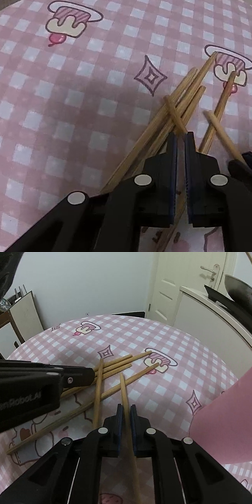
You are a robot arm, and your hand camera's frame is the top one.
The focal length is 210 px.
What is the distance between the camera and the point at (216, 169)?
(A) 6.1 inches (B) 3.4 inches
B
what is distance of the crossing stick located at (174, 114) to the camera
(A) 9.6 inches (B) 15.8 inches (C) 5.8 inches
C
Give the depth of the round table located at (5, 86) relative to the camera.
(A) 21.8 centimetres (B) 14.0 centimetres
B
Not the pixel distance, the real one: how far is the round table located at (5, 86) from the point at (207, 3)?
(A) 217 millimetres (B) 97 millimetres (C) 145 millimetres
A
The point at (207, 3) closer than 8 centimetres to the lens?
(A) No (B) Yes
A
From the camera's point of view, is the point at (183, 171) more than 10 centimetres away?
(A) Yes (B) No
A
